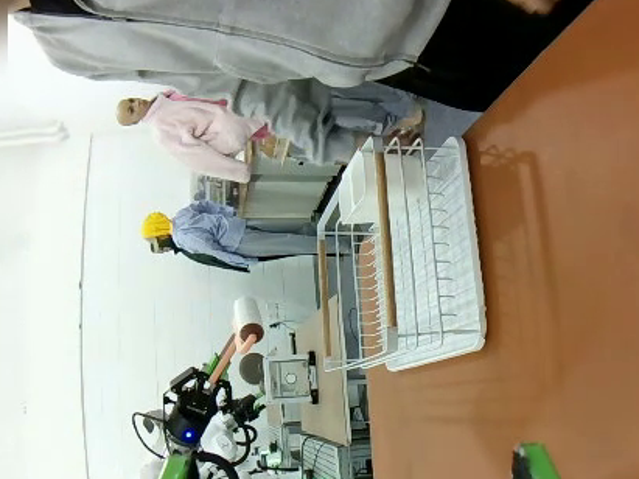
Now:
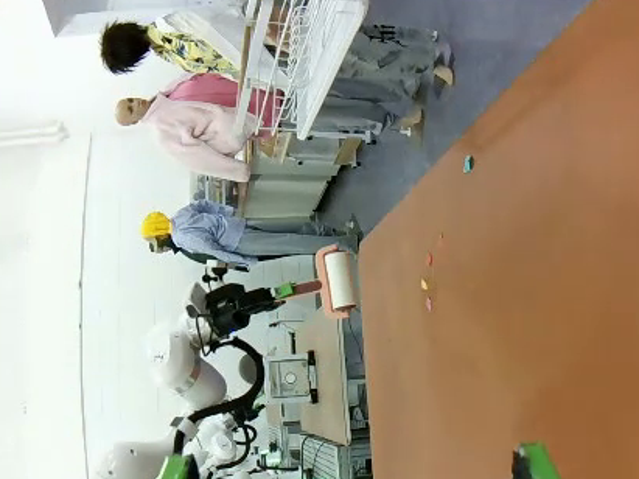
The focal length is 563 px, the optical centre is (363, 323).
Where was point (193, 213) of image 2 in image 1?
[194, 214]
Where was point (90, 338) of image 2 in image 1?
[91, 338]
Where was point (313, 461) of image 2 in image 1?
[313, 461]
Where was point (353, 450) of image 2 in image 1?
[354, 450]
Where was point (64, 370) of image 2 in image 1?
[64, 371]
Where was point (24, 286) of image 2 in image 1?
[24, 287]
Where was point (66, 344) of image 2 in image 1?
[66, 344]
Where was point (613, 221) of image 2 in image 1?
[613, 223]
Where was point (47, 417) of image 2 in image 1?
[47, 417]
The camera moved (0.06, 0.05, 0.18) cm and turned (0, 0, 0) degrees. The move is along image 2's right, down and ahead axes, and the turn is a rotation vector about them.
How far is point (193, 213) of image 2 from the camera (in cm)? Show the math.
Match in image 1: (194, 214)
Lens distortion: too large to triangulate
Estimated depth ≈ 331.4 cm
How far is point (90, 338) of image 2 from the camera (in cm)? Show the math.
Match in image 1: (91, 338)
Lens distortion: too large to triangulate
Estimated depth ≈ 359.9 cm
